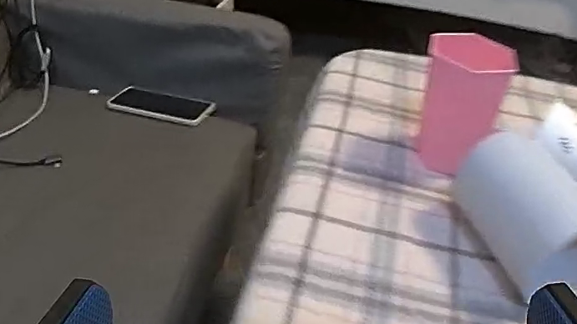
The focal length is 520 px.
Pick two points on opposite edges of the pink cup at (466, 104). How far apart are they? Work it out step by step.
True span ≈ 5.5 cm
Opposite edges: (424, 99), (498, 108)
Apparent span = √((498 - 424)² + (108 - 99)²) = 75 px
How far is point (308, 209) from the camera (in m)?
0.34
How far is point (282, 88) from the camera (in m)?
0.80
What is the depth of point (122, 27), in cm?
77.7
